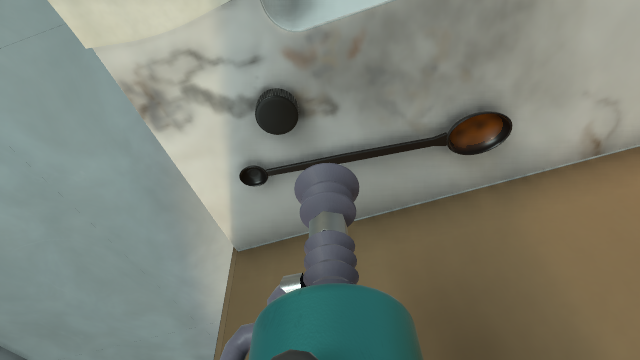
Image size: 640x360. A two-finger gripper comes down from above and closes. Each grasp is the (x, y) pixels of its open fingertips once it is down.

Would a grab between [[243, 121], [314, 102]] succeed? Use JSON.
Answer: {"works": true}

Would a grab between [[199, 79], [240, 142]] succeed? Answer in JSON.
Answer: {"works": false, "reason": "misses"}

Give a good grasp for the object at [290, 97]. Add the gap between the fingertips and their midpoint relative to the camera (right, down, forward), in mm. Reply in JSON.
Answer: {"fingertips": [[241, 105], [313, 112]], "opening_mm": 54, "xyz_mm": [-32, -54, 246]}

